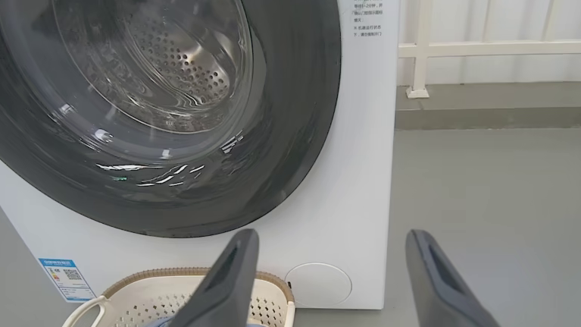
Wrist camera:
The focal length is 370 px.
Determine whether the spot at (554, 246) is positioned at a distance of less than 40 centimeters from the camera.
Nope
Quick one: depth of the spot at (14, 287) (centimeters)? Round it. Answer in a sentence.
The distance between the lens and the spot at (14, 287) is 76 centimeters.
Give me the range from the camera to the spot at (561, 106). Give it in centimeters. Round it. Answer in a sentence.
Relative to the camera, the spot at (561, 106) sits at a depth of 110 centimeters.
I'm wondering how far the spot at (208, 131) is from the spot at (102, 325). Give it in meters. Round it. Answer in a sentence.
The real-world distance between the spot at (102, 325) and the spot at (208, 131) is approximately 0.30 meters.
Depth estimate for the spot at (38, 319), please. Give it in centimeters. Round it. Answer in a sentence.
The camera is separated from the spot at (38, 319) by 68 centimeters.
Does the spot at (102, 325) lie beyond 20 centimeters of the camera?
Yep
